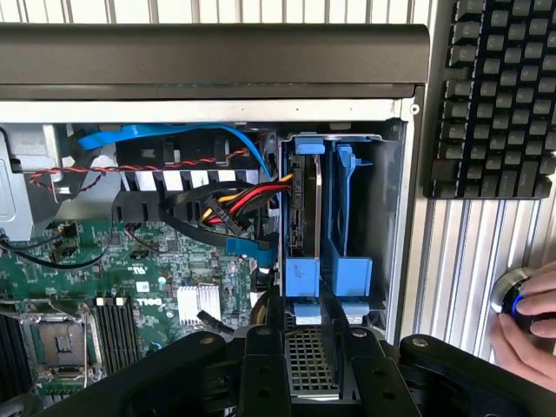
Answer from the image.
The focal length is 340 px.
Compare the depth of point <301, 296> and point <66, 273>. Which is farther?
Point <66, 273>.
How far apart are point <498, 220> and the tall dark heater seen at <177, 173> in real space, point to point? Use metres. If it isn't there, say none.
none
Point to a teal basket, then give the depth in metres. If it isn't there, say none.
none
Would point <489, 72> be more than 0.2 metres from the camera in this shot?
Yep.
